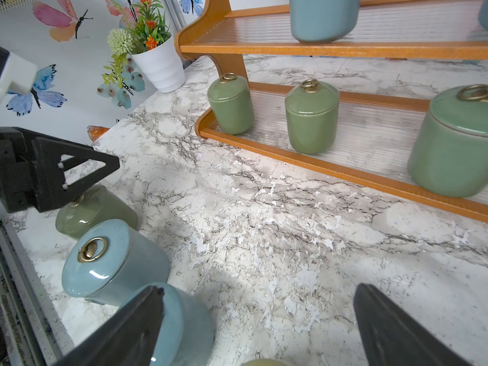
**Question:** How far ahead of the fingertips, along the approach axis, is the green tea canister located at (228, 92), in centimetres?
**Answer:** 30.3 cm

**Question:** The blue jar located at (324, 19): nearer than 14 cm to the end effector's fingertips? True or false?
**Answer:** false

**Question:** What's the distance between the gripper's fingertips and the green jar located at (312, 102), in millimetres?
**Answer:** 238 mm

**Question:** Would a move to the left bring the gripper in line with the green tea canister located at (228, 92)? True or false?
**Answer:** true

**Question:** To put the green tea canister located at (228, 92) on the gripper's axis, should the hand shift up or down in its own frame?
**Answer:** up

